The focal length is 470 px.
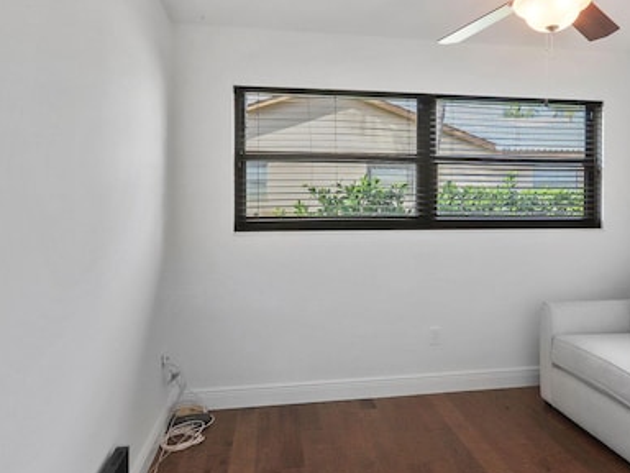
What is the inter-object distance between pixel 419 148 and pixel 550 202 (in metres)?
1.08

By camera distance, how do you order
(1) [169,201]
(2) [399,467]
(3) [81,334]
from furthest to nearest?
(1) [169,201], (2) [399,467], (3) [81,334]

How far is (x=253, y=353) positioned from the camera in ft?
10.2

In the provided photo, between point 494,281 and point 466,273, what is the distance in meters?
0.21

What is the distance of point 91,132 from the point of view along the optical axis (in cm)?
165

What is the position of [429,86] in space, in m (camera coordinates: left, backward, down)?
(-0.79, -3.08, -1.03)

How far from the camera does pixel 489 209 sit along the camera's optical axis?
3.24 meters

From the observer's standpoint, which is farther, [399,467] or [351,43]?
[351,43]

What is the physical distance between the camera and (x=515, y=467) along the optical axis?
2322 millimetres

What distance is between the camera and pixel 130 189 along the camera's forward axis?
213cm

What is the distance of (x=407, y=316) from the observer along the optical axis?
317cm

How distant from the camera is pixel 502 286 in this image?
10.5 ft

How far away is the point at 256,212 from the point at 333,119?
2.64 feet

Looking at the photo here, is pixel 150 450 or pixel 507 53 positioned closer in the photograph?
pixel 150 450

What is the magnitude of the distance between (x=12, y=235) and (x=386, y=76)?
2.45 meters

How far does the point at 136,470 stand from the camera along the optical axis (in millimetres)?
2326

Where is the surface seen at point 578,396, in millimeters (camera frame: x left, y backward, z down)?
(-1509, -2598, 908)

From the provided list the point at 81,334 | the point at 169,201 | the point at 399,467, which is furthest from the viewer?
the point at 169,201

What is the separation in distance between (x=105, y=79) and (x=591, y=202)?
3.25 meters

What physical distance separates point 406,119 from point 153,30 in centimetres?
164

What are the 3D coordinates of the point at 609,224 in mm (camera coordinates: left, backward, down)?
(-2176, -3240, -92)

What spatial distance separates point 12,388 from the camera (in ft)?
4.01

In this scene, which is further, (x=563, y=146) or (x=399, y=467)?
(x=563, y=146)
